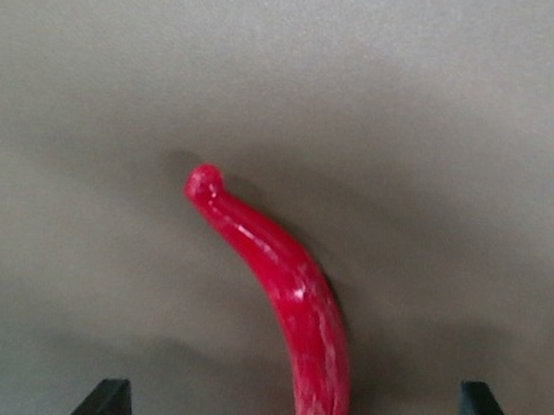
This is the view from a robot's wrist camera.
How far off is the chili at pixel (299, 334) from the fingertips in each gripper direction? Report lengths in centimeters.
0.1 centimeters to the right, 1.7 centimeters up and 0.2 centimeters forward in the hand's frame.

